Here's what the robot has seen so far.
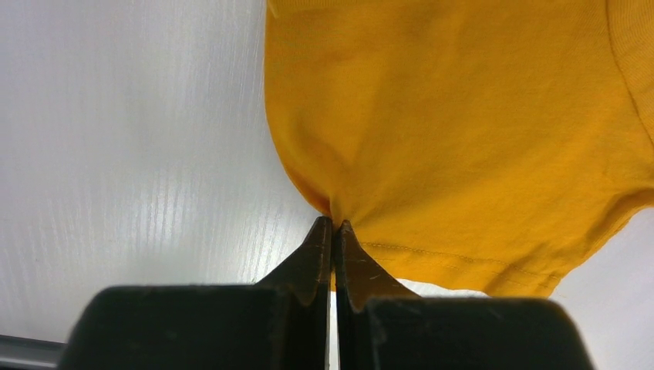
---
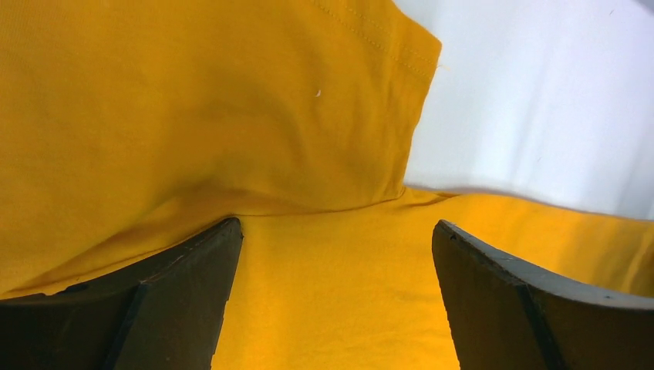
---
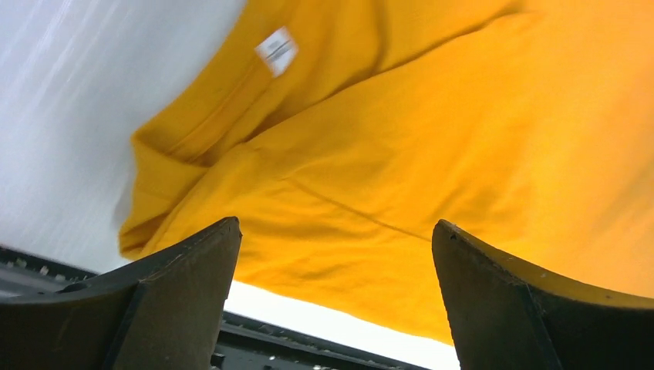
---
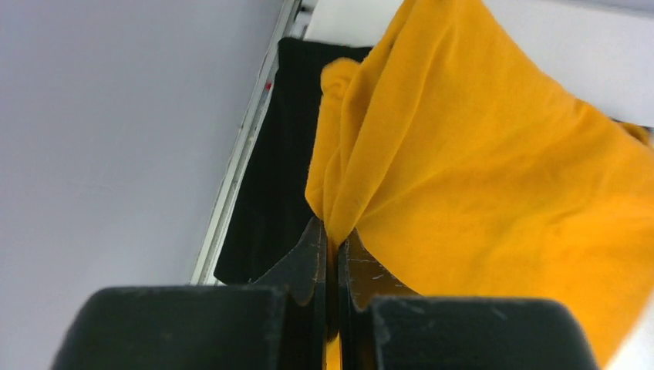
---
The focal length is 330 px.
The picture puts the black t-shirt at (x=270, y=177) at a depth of 29.2 cm.
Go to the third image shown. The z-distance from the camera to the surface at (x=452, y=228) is 12.8 cm.
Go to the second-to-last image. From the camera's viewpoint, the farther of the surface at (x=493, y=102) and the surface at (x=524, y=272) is the surface at (x=493, y=102).
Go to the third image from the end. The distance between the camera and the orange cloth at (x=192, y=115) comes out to 13.1 cm.
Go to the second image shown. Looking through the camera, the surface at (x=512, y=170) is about 22.1 cm away.
